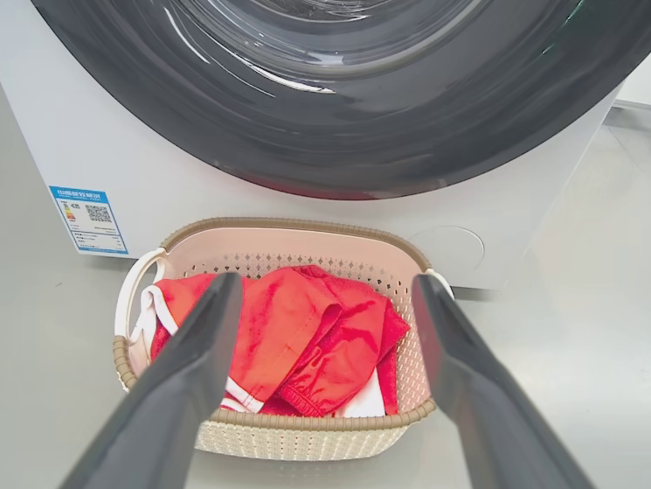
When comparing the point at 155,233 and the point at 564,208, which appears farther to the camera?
the point at 564,208

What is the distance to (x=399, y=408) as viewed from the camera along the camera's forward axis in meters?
0.441

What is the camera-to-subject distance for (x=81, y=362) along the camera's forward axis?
19.27 inches

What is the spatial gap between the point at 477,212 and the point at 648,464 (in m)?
0.325

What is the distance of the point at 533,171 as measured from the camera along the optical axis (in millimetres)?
428

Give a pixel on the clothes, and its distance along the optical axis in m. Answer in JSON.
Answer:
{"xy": [300, 338], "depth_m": 0.420}

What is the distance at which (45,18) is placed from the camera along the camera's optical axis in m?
0.332

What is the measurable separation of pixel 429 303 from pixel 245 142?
0.327 metres

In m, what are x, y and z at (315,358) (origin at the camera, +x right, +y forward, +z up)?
(-0.009, 0.425, -0.111)

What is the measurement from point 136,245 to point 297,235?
224mm

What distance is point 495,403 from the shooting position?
0.069 metres

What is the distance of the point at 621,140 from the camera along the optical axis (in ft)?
3.251

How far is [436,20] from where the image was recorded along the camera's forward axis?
0.343m

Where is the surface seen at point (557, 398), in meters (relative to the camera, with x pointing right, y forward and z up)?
(0.271, 0.502, -0.180)

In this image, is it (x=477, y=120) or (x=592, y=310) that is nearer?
(x=477, y=120)

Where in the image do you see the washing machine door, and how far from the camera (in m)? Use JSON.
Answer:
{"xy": [388, 145], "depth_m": 0.373}

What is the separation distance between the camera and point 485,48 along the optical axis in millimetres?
317

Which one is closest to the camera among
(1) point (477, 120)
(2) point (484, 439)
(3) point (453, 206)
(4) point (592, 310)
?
(2) point (484, 439)

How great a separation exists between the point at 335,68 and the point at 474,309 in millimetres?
375
